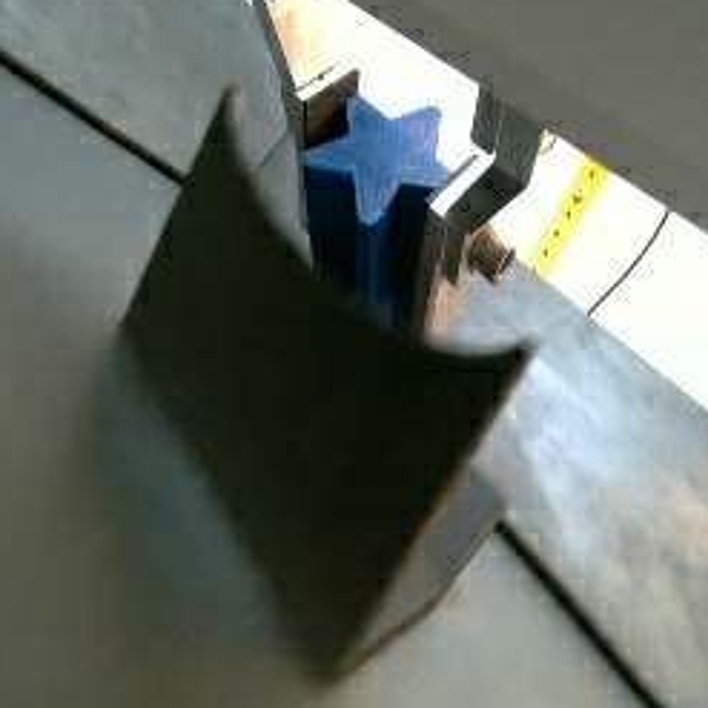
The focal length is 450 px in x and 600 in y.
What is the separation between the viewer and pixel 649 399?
365 millimetres

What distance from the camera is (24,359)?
0.370 ft

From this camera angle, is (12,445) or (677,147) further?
(12,445)

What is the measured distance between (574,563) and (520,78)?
0.278 m

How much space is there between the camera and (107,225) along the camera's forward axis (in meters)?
0.222

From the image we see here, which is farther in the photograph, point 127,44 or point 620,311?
point 620,311

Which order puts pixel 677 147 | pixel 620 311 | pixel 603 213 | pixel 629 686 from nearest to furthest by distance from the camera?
pixel 677 147 < pixel 629 686 < pixel 620 311 < pixel 603 213

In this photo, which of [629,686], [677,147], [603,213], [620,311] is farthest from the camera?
[603,213]

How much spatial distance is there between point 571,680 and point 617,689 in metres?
0.058

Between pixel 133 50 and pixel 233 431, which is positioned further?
pixel 133 50

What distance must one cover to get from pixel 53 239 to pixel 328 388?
13.0cm

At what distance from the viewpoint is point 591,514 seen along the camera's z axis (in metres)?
0.306

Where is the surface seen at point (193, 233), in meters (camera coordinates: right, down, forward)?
(-0.054, -0.030, 0.149)

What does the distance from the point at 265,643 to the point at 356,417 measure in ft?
0.144

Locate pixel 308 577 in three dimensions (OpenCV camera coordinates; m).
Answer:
(-0.011, 0.041, 0.110)

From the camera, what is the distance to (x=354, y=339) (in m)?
0.113

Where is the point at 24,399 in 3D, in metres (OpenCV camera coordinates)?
(-0.077, 0.008, 0.103)

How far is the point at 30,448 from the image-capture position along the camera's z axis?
94 mm

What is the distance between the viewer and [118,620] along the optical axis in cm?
8.1

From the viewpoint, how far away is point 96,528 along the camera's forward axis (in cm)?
9.2

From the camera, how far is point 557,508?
0.307 metres

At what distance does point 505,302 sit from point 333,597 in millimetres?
352

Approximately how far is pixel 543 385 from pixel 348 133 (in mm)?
288
